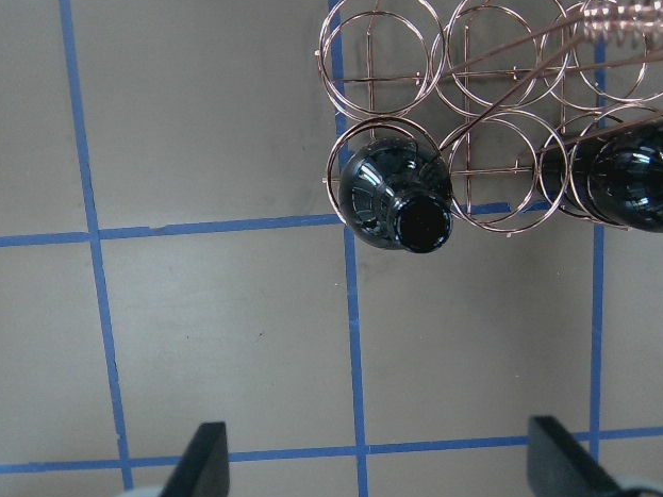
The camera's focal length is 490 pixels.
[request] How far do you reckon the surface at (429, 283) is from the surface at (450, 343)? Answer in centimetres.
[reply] 6.4 centimetres
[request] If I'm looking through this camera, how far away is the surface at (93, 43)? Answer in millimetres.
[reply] 447 millimetres
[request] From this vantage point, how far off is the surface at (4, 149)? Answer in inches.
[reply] 18.3 inches
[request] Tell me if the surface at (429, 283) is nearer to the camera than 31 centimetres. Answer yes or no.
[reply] No
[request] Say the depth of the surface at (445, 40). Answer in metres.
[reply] 0.350 metres
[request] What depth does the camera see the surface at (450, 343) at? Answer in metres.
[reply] 0.483 metres
